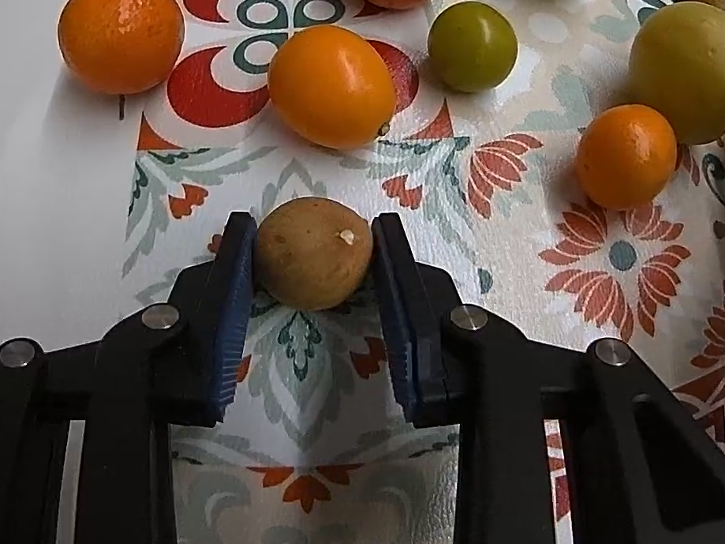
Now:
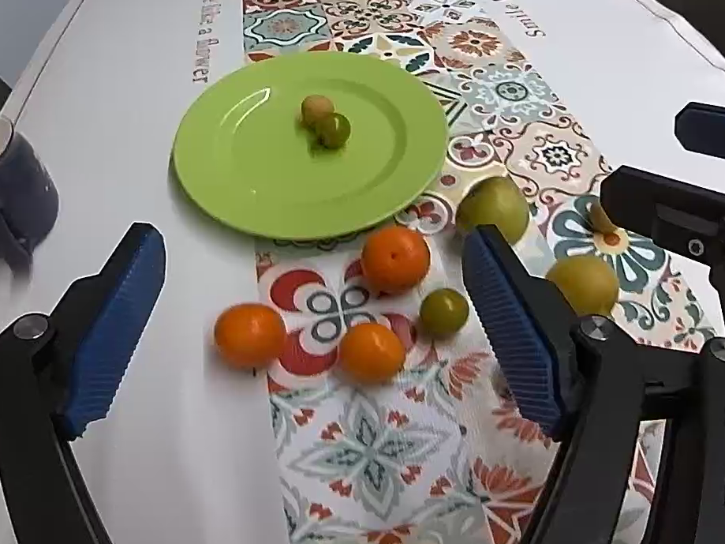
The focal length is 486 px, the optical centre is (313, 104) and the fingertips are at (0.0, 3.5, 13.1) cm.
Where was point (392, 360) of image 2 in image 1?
[367, 102]
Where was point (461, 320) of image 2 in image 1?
[501, 66]
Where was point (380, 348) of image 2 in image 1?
[347, 71]
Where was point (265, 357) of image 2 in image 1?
[141, 78]
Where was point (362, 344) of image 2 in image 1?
[314, 57]
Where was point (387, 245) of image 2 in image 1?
out of view
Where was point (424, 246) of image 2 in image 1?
out of view
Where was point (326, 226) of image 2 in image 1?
out of view
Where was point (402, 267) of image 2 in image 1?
out of view
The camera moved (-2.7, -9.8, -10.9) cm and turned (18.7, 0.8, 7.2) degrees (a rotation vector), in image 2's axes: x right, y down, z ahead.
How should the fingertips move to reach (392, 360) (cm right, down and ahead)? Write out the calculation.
In image 1: (367, 102)
Lens distortion: too large to triangulate
Estimated depth: about 23.2 cm
Right of the camera: about 4.2 cm
Down from the camera: about 13.7 cm
From the fingertips = (right, down, depth) - fingertips = (4.2, 13.7, 23.2) - (0.0, 3.5, 13.1) = (4.2, 10.2, 10.1) cm
If I closed now, would that point be between the fingertips? no
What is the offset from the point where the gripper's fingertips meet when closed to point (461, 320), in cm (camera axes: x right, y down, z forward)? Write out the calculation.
In image 1: (501, 66)
Lens distortion: too large to triangulate
Estimated depth: about 25.0 cm
Right of the camera: about 8.5 cm
Down from the camera: about 12.4 cm
From the fingertips = (right, down, depth) - fingertips = (8.5, 12.4, 25.0) - (0.0, 3.5, 13.1) = (8.5, 8.9, 11.9) cm
If I closed now, would that point be between the fingertips? no
